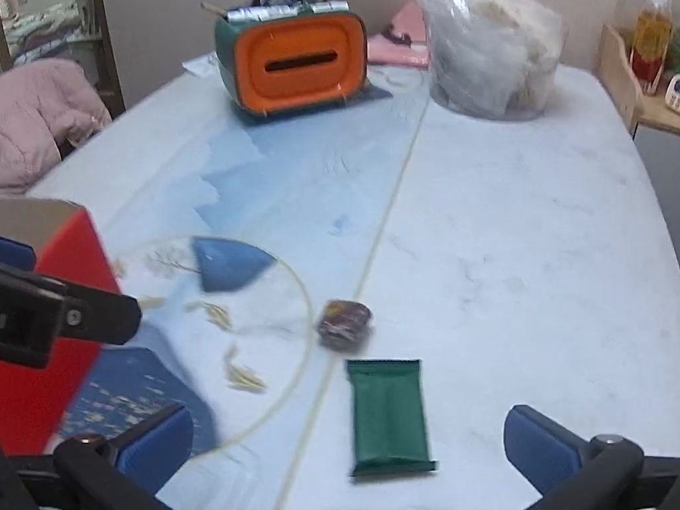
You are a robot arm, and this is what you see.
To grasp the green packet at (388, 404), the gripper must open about 46 mm.
